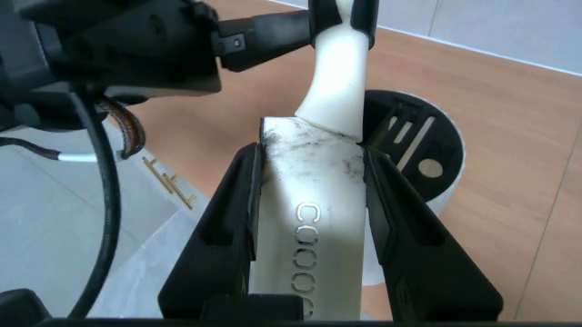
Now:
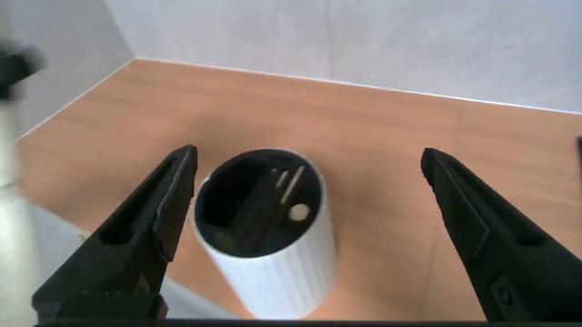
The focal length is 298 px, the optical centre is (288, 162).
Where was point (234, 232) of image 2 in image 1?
hidden
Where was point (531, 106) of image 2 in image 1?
out of view
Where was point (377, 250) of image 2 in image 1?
[471, 230]
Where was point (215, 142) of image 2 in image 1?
[290, 85]
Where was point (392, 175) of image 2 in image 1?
[494, 153]
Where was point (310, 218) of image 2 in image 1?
[440, 178]
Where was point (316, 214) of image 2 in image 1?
[449, 175]
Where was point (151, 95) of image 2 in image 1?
hidden
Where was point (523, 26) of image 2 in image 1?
out of view
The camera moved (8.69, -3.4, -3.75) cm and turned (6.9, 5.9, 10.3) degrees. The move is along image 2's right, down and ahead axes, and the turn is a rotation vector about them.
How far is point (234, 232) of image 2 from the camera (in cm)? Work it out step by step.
In image 1: hidden, so can't triangulate
Estimated depth ≈ 28.8 cm
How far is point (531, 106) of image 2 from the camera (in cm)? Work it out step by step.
In image 1: out of view, so can't triangulate
Estimated depth ≈ 55.4 cm
